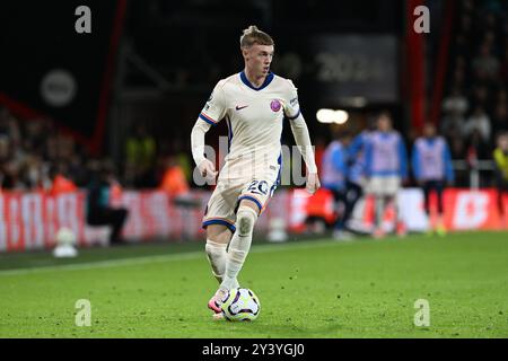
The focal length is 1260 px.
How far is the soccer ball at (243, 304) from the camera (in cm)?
1000.0
